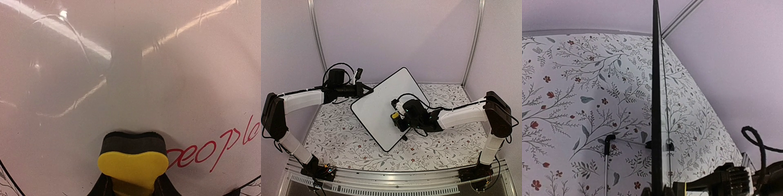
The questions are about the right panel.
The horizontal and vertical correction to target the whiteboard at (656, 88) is 0.0 in to the left and 1.7 in up.
